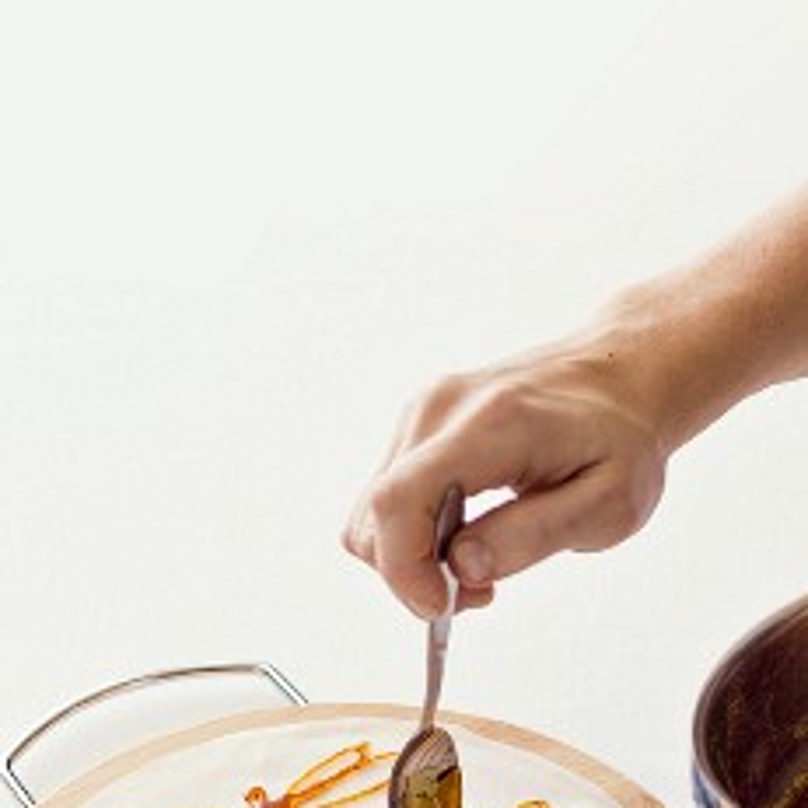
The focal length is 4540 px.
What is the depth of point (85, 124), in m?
2.184
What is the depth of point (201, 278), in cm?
205.0
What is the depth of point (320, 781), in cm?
170.4
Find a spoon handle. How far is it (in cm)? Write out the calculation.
Position in the image: (449, 603)
Endpoints: (428, 729), (452, 484)
Apparent size = √((452 - 428)² + (729 - 484)²) = 246 px
Real size ≈ 8.6 cm
Depth = focal length × real size / apparent size = 4540 × 8.6 / 246 = 158.7 cm
